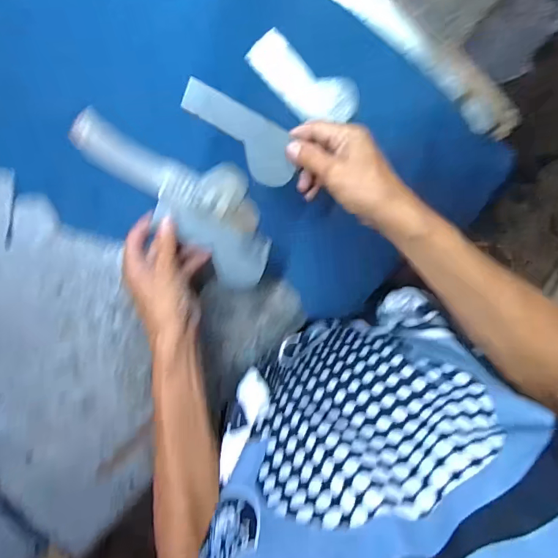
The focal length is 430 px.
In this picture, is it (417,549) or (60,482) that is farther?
(60,482)

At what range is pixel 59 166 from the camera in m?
0.503

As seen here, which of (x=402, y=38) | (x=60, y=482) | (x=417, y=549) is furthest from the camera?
(x=60, y=482)

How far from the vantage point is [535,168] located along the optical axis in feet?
4.829

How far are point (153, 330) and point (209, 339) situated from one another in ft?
0.385

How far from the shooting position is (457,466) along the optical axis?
9.70 inches

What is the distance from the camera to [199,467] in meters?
0.412

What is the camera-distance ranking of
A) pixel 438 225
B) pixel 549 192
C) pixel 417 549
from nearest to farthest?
pixel 417 549 → pixel 438 225 → pixel 549 192

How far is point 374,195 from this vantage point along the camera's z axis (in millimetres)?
393

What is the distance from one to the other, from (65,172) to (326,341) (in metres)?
0.364

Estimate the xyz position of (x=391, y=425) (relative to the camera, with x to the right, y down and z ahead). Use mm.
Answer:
(84, 110, 320)

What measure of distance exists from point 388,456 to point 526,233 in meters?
1.483

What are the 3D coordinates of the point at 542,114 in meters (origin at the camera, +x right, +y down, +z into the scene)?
(0.881, -0.549, 1.426)

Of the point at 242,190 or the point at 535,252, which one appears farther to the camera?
the point at 535,252

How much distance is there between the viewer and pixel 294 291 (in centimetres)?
53.1

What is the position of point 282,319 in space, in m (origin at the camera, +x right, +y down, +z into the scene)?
(0.004, 0.050, 0.532)

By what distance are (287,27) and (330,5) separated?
55 millimetres

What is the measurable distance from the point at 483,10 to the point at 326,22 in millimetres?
207

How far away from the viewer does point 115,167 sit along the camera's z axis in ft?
1.672

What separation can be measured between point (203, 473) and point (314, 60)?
0.465 m

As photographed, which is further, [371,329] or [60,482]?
[60,482]

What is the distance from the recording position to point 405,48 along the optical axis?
0.493 m

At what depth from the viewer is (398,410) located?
1.080ft
